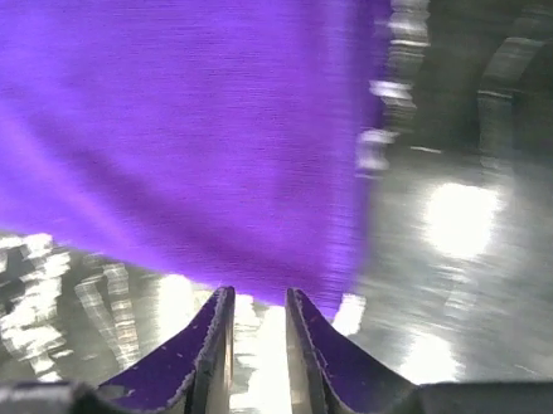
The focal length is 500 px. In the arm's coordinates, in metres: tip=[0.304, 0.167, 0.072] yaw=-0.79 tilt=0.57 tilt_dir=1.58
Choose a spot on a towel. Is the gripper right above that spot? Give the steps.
Towel: at (142, 96)
Where the gripper would land: (324, 217)
Gap right in the picture ≈ -0.079 m
Gap up in the picture ≈ 0.043 m
Picture right, in the arm's axes = (cos(yaw), sin(yaw)) = (cos(-0.79), sin(-0.79)) = (0.704, -0.710)
Picture up, in the arm's axes = (-sin(yaw), cos(yaw)) = (0.710, 0.704)
Move = gap right * picture right + gap up * picture up = -0.079 * (0.704, -0.710) + 0.043 * (0.710, 0.704) = (-0.025, 0.086) m
Goal = tip + move = (0.304, 0.167) + (-0.025, 0.086) = (0.279, 0.253) m
Length of the move = sqrt((-0.025)^2 + 0.086^2) = 0.090 m
Lined up (within 0.02 m)? 0.090 >= 0.02, so no
